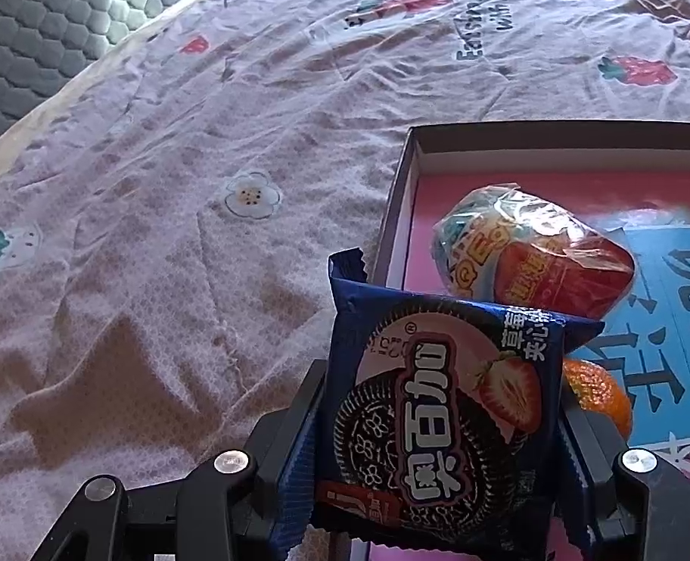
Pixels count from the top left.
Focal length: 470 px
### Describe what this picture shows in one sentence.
A black gripper holds a dark blue packet of strawberry sandwich cookies over the edge of a shallow box containing an orange fruit and a red item in clear wrap, on a pale patterned bedcover.

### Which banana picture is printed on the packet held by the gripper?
The fruit pictured on the packet is a strawberry, not a banana.

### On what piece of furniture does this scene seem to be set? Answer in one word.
Bed

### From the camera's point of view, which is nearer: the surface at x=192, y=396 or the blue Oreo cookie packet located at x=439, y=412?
the blue Oreo cookie packet located at x=439, y=412

